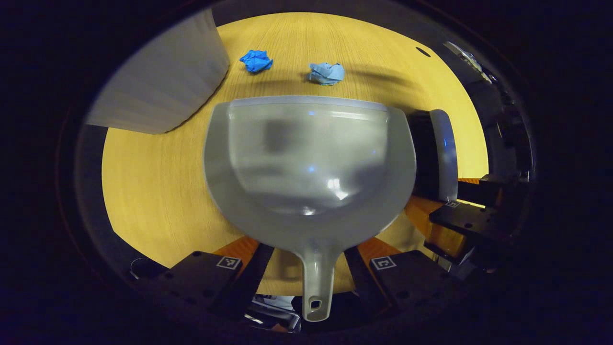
estimated depth of the grey dustpan located at (306, 163): 15 centimetres
depth gap pixel (342, 108) vs pixel (241, 267): 7 centimetres
lens-to-pixel (229, 279) distance: 5 centimetres
measured depth of pixel (394, 74): 17 centimetres
depth of pixel (304, 203): 14 centimetres
pixel (225, 212) depth value: 11 centimetres
measured depth of pixel (346, 210): 14 centimetres
measured distance the grey dustpan located at (306, 163) to pixel (304, 203): 4 centimetres
